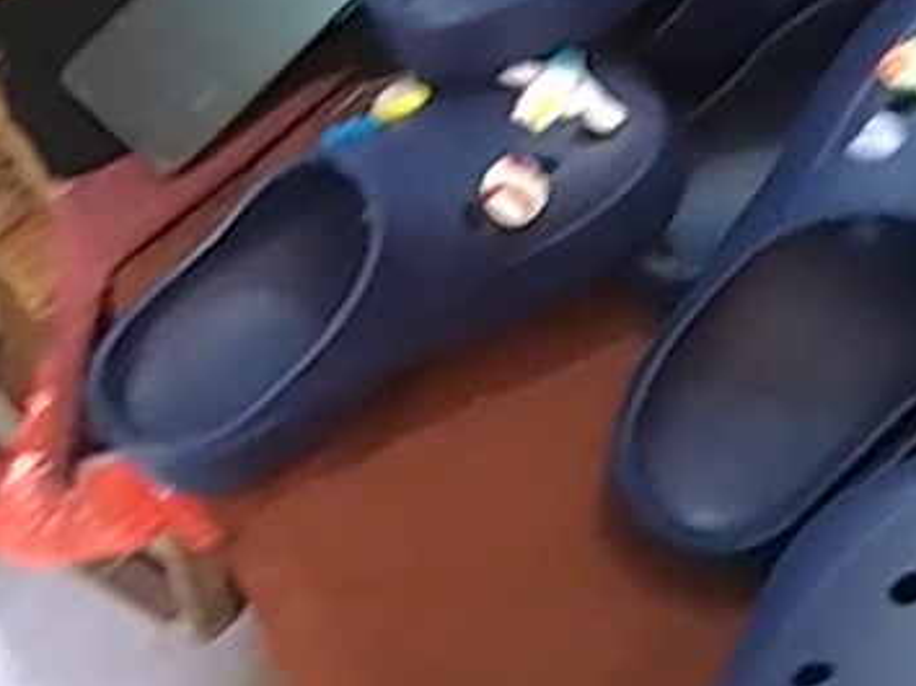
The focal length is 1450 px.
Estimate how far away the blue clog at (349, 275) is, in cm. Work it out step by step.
Edges: (91, 434), (662, 97)
True size ≈ 27.2 cm
Size in the image = √((662 − 91)² + (434 − 97)²) = 663 px
Distance = focal length × true size / size in the image = 1450 × 27.2 / 663 = 59.5 cm
